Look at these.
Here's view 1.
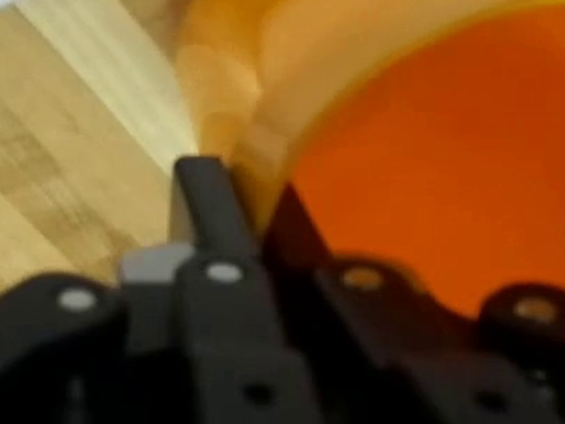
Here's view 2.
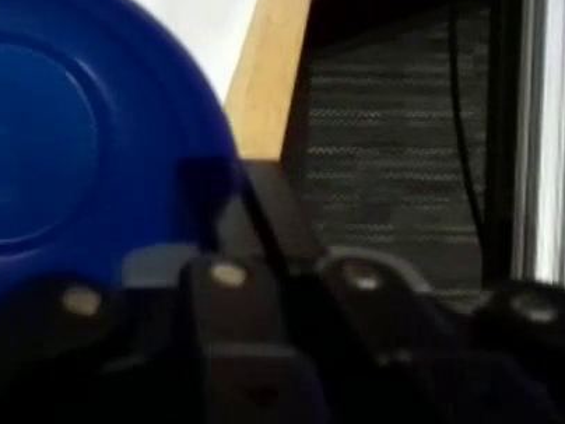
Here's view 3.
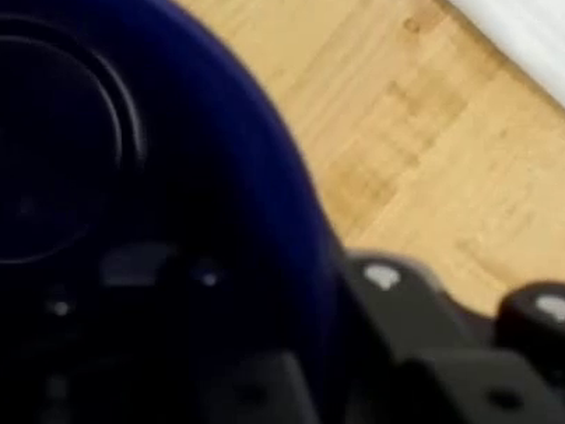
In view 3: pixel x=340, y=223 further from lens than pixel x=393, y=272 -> Yes
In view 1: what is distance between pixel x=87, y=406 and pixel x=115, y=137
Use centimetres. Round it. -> 21
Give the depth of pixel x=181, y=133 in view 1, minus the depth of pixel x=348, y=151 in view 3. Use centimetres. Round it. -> -5
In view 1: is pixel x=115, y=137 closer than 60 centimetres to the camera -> Yes
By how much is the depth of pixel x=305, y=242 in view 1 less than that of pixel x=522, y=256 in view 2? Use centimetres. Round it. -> 45
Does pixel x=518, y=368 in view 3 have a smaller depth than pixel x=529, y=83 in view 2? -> Yes
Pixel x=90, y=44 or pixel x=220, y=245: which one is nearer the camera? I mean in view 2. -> pixel x=220, y=245
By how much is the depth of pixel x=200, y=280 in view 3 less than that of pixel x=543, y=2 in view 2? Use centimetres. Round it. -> 46
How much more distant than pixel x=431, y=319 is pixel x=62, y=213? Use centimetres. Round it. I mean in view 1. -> 22
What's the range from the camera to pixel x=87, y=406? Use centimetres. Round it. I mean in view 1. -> 12
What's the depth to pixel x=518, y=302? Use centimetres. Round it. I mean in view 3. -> 13
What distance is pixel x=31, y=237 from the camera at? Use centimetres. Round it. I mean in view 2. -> 20
